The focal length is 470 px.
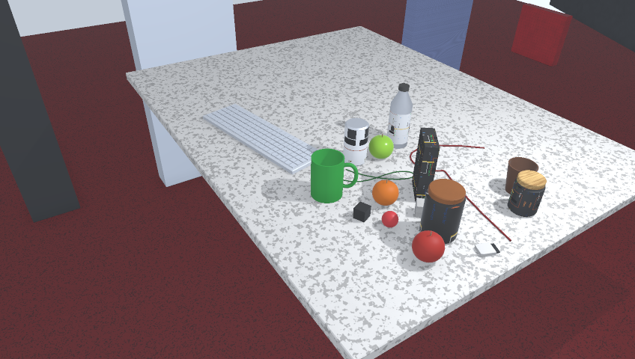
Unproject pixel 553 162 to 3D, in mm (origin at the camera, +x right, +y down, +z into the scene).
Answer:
(681, -49, 1367)

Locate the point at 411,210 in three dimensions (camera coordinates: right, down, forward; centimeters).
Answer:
(23.3, 7.7, 117.8)

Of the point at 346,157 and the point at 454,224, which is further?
the point at 346,157

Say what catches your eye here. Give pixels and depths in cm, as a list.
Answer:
- bottle (400, 117): 135.3 cm
- mug (329, 176): 114.8 cm
- box (425, 161): 113.1 cm
- cube (362, 212): 112.4 cm

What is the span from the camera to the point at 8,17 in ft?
6.026

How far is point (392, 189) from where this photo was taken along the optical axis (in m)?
1.157

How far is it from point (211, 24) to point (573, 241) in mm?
2005

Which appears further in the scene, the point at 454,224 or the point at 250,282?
the point at 250,282

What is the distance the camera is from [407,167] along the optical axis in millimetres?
1335

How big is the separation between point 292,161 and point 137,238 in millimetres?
1238

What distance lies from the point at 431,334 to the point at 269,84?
44.59 inches

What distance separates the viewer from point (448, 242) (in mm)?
1074

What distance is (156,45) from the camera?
2.148 metres

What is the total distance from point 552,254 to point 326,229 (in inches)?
60.13

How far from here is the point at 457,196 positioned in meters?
1.014

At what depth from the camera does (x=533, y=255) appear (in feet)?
3.474

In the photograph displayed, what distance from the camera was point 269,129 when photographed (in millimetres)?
1460

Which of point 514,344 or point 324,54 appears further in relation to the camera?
point 324,54
